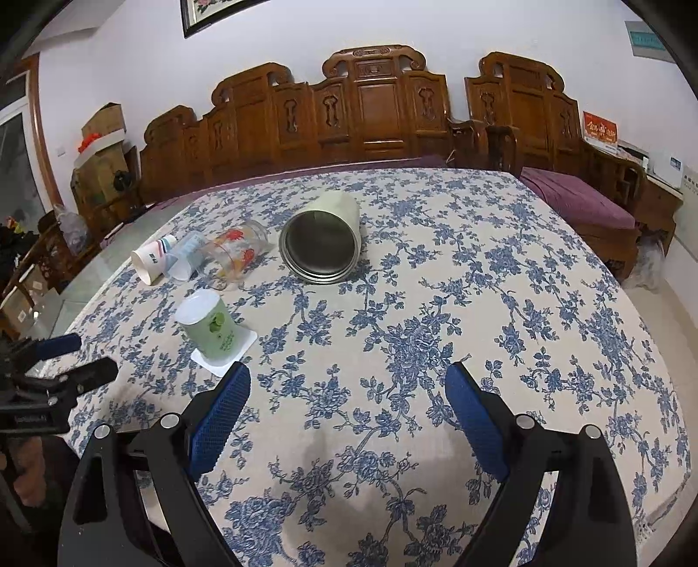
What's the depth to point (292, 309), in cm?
I'd say 29.1 centimeters.
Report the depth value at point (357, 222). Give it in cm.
Approximately 31.1 centimeters.
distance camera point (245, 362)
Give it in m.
Point (245, 362) sits about 0.241 meters away.
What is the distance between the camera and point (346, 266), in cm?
Approximately 31.3 centimeters.
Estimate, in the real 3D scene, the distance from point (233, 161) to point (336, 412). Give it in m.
The distance is about 1.601 meters.
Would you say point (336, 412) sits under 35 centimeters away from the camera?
Yes.
